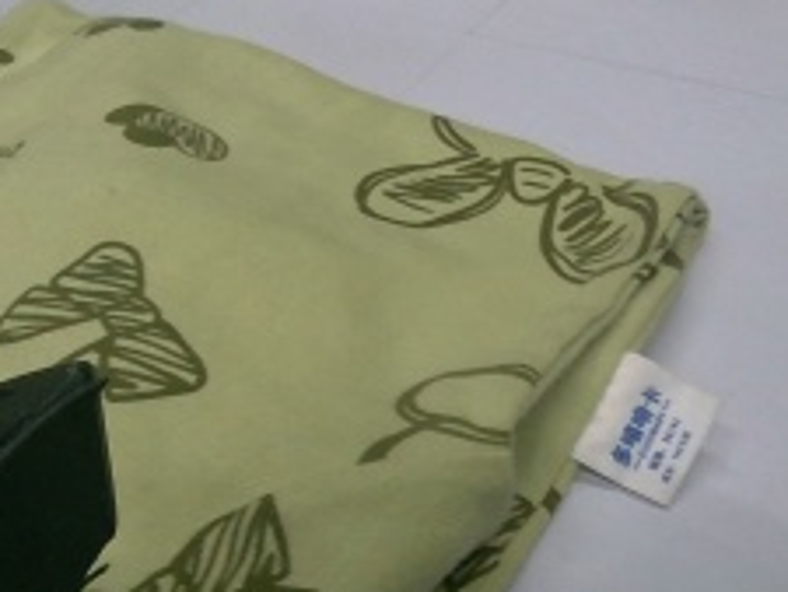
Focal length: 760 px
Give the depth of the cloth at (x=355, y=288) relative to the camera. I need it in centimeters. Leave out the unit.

16.0

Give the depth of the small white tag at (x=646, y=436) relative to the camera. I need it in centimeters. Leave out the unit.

16.2

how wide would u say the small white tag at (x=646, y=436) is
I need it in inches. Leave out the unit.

0.9

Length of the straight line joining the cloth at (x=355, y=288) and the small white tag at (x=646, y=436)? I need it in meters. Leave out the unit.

0.069

